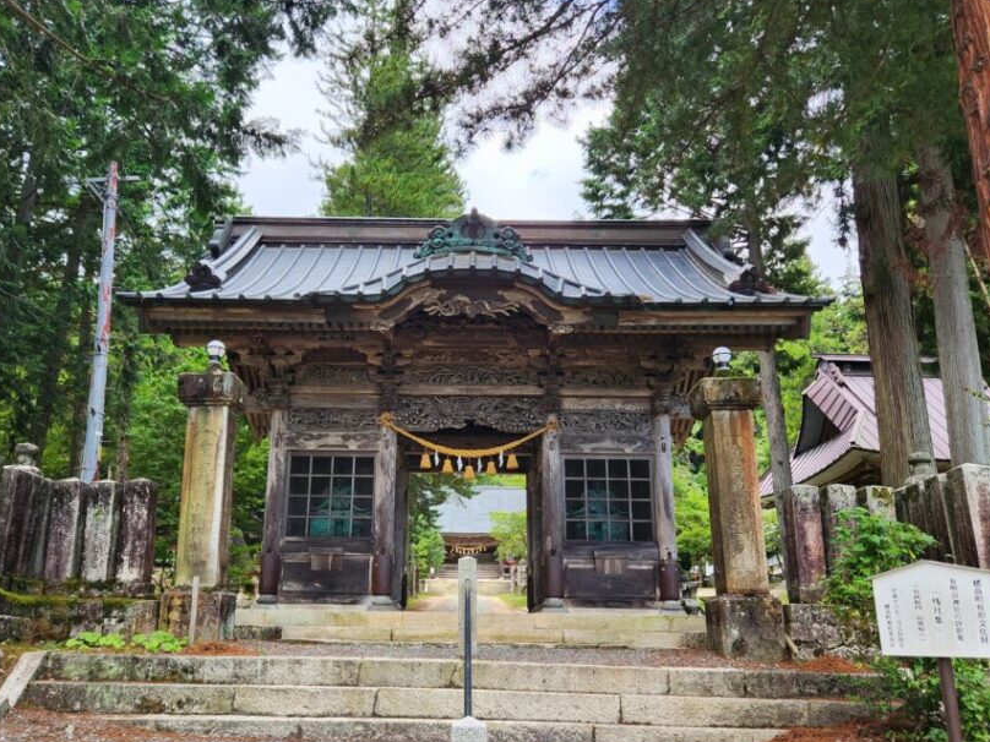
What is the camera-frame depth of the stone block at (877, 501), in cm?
602.3
